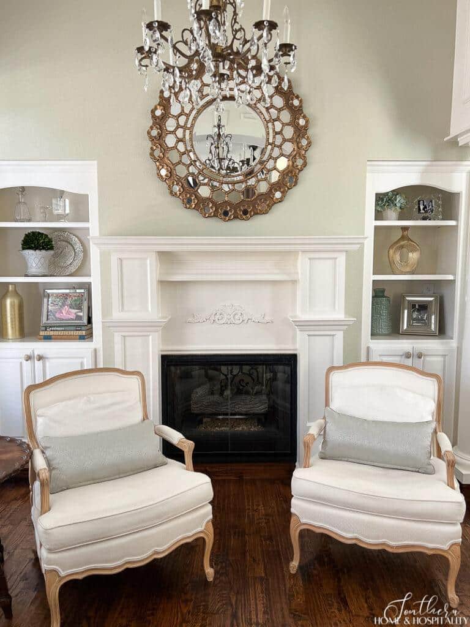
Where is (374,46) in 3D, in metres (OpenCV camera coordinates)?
(0.90, -1.74, 3.26)

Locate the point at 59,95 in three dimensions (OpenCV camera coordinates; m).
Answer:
(-1.14, -1.42, 3.27)

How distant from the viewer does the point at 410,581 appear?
2.36 m

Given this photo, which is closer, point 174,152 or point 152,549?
point 152,549

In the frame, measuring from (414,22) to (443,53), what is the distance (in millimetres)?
280

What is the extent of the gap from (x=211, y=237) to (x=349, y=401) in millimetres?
1302

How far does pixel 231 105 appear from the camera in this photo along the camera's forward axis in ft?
10.7

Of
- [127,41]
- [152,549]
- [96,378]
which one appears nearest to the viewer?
[152,549]

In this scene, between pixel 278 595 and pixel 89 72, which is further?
pixel 89 72

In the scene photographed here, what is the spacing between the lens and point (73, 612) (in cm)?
217

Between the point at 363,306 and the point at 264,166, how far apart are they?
1.18 metres

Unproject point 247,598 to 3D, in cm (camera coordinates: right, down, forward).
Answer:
(6, 127, 224)

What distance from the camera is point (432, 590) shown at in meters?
2.30

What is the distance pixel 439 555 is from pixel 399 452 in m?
0.57

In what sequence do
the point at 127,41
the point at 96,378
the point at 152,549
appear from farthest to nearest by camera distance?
1. the point at 127,41
2. the point at 96,378
3. the point at 152,549

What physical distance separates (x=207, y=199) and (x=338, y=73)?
1.19 metres

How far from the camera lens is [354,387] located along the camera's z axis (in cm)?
281

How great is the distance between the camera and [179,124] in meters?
3.29

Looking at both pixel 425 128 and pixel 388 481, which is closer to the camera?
pixel 388 481

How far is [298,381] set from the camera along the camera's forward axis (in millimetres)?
3414

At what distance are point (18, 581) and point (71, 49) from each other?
3.09 m

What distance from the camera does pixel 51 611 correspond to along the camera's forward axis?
6.69 feet

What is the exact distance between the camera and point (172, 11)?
3205 millimetres
